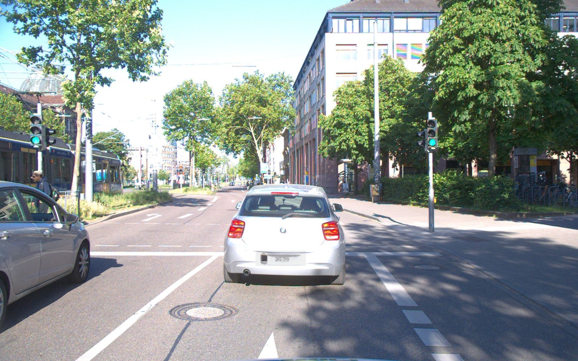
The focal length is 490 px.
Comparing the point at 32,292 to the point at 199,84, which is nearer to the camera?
the point at 32,292

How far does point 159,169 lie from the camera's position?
37.9 m

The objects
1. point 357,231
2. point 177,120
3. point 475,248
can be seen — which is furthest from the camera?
point 177,120

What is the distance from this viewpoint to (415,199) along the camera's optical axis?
27763mm

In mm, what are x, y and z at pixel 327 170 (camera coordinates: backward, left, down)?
(-58094, -4074, -863)

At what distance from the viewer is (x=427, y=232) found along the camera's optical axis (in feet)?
47.7

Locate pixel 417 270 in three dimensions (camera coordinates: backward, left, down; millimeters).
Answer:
(-8390, -2131, 1527)

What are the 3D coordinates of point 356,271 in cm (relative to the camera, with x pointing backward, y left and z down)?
(-819, -105, 152)

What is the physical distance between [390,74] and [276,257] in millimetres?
32086

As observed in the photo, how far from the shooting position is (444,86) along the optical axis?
20.9 meters

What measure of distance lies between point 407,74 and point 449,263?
28.1 metres

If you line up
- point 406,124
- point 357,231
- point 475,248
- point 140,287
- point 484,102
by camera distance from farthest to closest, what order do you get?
point 406,124, point 484,102, point 357,231, point 475,248, point 140,287

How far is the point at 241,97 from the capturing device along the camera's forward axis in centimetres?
7653

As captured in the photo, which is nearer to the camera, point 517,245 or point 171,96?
point 517,245

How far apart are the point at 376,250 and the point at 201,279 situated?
4.81m

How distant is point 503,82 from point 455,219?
5.62 m

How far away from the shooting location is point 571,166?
50407mm

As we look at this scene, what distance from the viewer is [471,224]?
16.3 meters

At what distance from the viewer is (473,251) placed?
34.2 feet

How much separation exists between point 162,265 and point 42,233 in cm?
317

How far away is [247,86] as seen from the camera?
78.3 meters

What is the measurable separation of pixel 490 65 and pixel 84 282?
18285mm

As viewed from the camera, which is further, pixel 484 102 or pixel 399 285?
pixel 484 102
